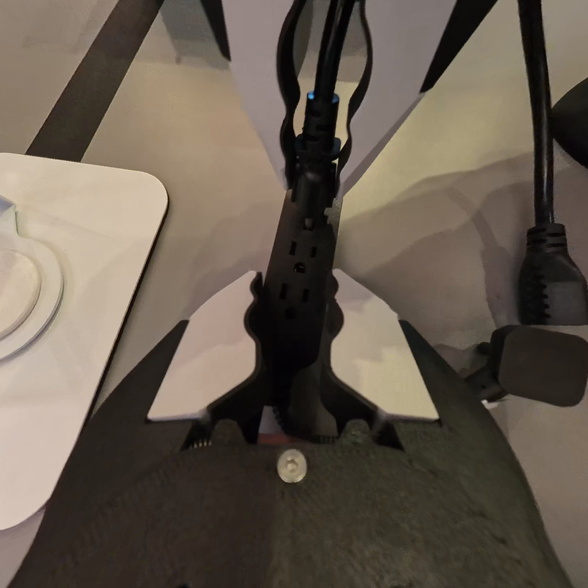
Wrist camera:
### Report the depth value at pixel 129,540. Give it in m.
0.040

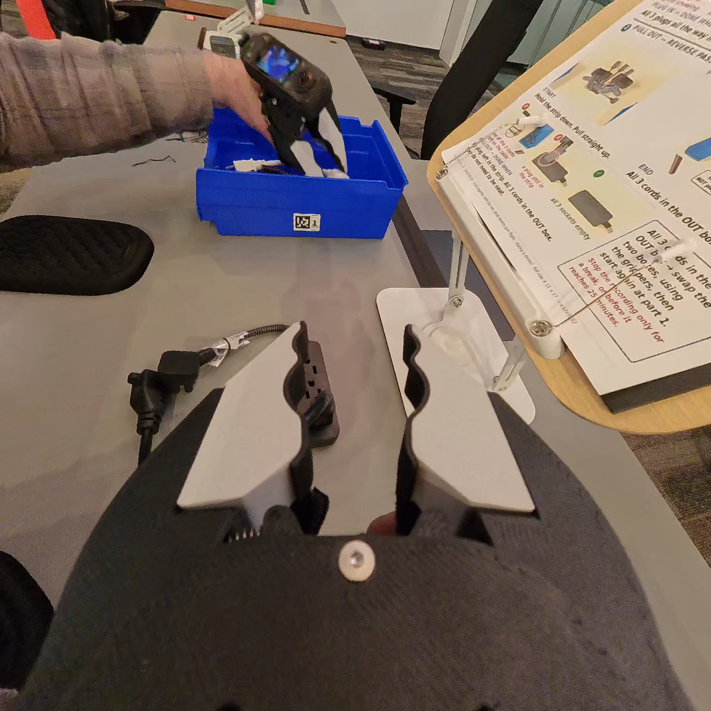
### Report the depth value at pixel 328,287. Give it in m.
0.434

